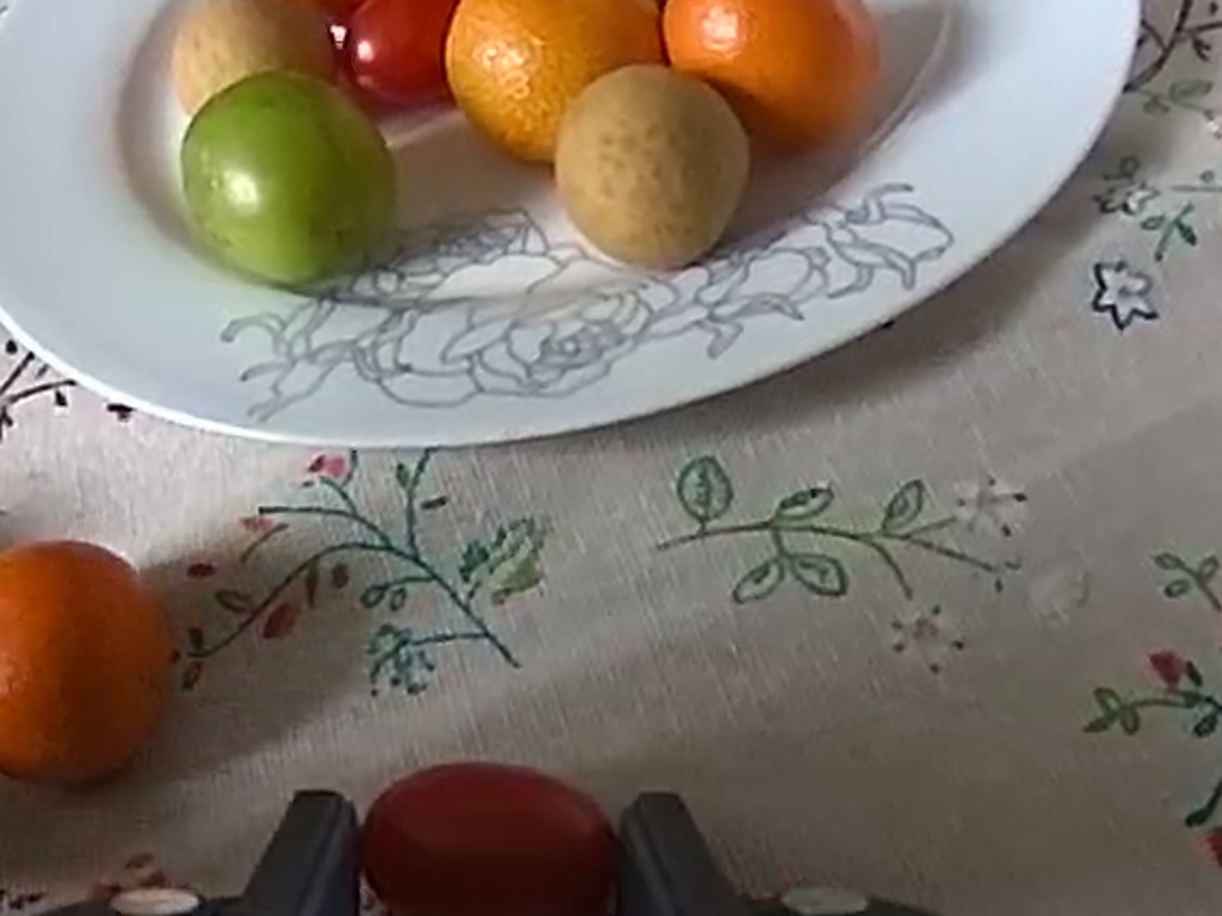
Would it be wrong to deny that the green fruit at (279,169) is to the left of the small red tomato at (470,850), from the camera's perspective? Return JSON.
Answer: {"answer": "yes"}
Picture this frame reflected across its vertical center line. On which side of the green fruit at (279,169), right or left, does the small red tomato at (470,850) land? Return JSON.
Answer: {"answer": "left"}
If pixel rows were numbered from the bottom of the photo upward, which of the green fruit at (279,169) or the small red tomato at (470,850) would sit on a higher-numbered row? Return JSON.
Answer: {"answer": "the green fruit"}
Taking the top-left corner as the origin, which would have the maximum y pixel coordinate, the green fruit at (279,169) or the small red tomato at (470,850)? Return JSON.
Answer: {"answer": "the small red tomato"}
